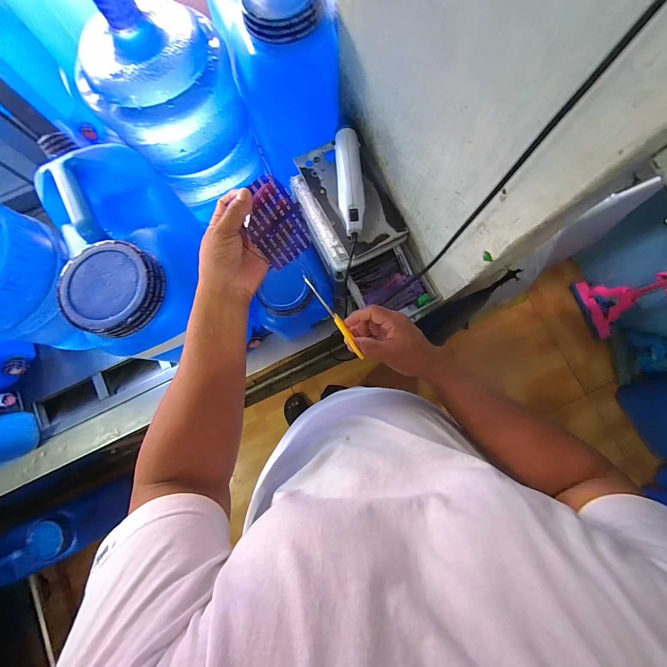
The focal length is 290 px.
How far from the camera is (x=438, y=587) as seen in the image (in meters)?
0.181

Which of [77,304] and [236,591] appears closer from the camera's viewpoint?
[236,591]

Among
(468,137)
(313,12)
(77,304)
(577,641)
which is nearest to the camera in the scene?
(577,641)

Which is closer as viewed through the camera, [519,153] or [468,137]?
[519,153]

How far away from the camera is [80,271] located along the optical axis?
0.359 metres

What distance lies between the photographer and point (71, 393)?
0.866 m

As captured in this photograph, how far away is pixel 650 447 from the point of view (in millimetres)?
1285

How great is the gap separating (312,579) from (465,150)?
41.5cm

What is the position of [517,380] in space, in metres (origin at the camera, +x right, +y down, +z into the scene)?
(0.919, 0.233, 1.447)

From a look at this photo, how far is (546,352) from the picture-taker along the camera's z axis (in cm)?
139.6

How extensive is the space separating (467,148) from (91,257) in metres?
0.465

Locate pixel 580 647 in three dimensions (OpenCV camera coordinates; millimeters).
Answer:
(121, 153, 142)

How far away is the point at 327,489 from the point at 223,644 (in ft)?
0.456

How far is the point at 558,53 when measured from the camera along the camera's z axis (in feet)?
0.673

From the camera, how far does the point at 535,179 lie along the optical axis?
0.856 ft

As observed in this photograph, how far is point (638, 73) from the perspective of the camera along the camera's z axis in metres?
0.172

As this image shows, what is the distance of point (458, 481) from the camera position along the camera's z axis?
0.857 ft

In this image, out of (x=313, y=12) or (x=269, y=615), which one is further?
(x=313, y=12)

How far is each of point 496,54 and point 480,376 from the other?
151.0 centimetres

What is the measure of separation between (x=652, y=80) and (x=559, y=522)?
0.932 ft

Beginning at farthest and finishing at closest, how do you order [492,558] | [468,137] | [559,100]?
[468,137] → [559,100] → [492,558]

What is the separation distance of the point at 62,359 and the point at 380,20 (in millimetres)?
1019

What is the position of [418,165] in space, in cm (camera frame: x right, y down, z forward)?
(12.3, -24.4, 42.0)
